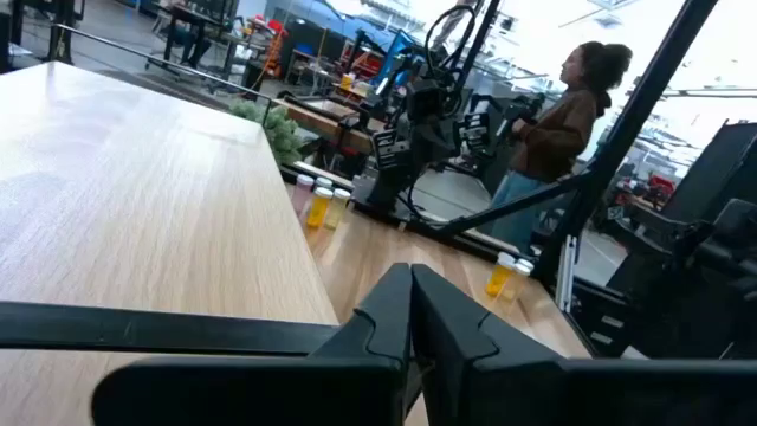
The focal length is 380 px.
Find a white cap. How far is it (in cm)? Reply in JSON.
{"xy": [505, 259], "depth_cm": 62.9}
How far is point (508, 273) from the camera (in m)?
0.618
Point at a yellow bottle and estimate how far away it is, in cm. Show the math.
Position in the image: (324, 194)
Edge pixels: (312, 226), (325, 188)
Size in the image = sqrt((325 - 312)^2 + (226 - 188)^2) = 40 px
True size ≈ 6.6 cm
Depth = focal length * true size / size in the image = 380 * 6.6 / 40 = 62.7 cm
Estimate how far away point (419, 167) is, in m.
0.691
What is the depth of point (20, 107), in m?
0.239
